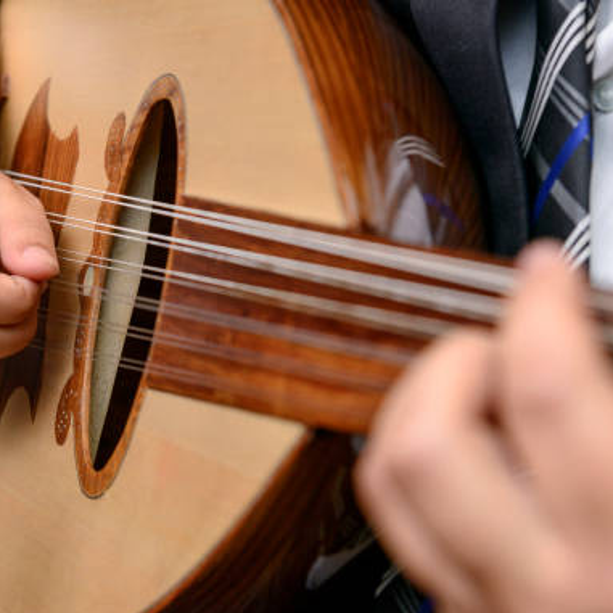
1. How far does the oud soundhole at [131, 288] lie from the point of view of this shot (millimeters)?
Looks like 414 millimeters.
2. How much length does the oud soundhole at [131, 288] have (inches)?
Around 5.4 inches, longest side.
